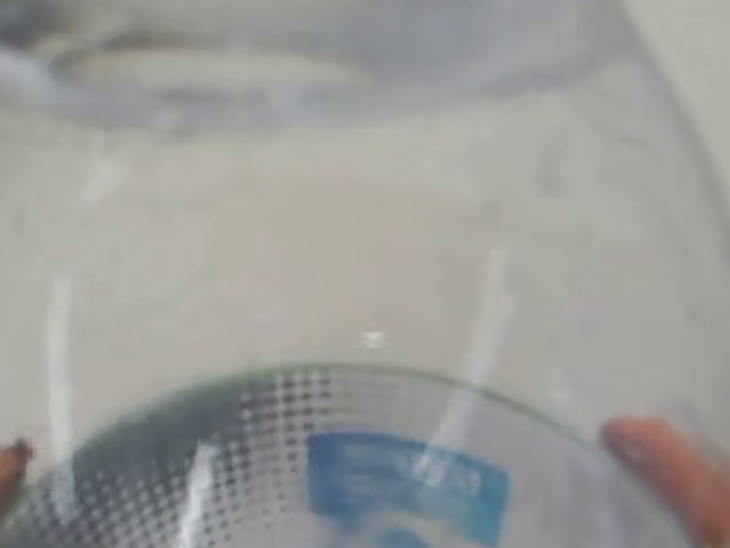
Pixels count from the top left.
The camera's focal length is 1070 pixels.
<question>Looking at this photo, what's the depth of pixel (122, 140) in millimetres?</question>
<answer>415 mm</answer>
<question>What's the camera's distance to pixel (644, 290) in millimetres?</question>
<answer>370 mm</answer>
<question>Which of pixel (650, 331) and pixel (496, 153) is at the front, depth-wise?</question>
<answer>Pixel (650, 331)</answer>
